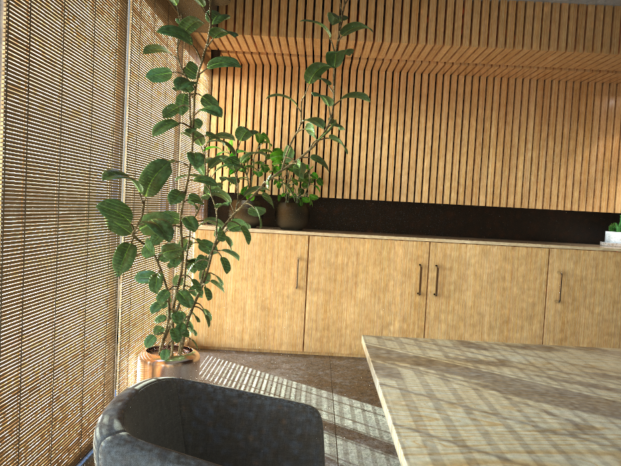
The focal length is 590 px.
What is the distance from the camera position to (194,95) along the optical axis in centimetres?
355

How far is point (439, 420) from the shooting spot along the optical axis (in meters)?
1.68

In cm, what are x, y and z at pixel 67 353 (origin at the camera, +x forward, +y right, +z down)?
(305, -126, 63)

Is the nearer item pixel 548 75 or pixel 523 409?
pixel 523 409

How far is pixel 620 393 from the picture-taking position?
2.04 metres

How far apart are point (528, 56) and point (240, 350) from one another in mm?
4059

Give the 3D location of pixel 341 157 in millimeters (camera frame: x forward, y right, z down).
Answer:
(6574, 341, -844)

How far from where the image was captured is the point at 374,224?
680cm

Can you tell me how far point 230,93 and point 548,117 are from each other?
354 centimetres

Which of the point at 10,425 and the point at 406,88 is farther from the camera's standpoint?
the point at 406,88

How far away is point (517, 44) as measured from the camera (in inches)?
212

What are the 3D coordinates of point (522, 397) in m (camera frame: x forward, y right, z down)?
(1.94, 0.70, 0.54)

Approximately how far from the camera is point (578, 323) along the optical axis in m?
6.01

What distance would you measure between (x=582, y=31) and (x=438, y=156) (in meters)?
1.97

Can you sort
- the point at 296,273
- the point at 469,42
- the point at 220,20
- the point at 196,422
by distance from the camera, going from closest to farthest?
the point at 196,422, the point at 220,20, the point at 469,42, the point at 296,273

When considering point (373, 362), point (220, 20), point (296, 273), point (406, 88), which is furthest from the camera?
point (406, 88)

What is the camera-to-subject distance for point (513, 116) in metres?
6.55

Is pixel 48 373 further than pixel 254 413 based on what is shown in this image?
Yes

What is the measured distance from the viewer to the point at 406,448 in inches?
58.0

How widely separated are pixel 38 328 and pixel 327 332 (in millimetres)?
3666

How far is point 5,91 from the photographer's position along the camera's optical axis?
2.34m

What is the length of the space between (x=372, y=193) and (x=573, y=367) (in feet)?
14.2

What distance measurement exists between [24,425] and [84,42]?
6.23 ft
